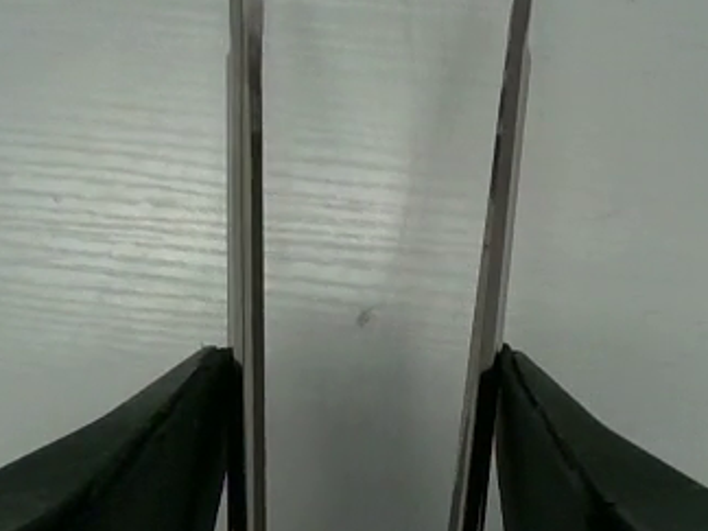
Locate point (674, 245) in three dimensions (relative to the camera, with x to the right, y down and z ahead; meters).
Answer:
(0.087, -0.005, 0.227)

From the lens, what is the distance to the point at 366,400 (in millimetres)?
221

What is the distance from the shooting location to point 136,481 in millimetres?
98

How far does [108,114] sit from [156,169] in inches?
0.73

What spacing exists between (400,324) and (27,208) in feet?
0.324

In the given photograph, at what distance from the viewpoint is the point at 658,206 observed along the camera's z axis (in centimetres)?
22.8

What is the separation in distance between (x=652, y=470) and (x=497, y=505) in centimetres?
13.5

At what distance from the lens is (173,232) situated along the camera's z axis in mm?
221

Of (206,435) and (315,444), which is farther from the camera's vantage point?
(315,444)

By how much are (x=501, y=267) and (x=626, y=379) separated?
0.045 m

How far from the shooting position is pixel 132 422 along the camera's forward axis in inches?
4.27

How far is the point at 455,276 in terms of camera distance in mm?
224

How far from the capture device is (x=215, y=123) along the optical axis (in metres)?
0.223

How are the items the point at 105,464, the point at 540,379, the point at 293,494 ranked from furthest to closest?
the point at 293,494 → the point at 540,379 → the point at 105,464

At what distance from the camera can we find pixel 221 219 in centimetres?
22.2

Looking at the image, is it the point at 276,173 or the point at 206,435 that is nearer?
the point at 206,435

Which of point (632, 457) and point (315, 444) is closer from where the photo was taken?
point (632, 457)

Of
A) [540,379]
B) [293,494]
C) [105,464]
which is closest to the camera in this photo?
[105,464]

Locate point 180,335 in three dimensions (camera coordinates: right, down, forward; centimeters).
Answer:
(-4.4, 1.8, 21.9)

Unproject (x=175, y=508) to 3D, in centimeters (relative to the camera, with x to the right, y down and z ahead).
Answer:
(-2.4, 3.2, 11.4)

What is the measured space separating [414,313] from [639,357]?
62mm

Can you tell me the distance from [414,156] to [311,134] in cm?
2.7

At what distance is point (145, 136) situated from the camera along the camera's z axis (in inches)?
8.73
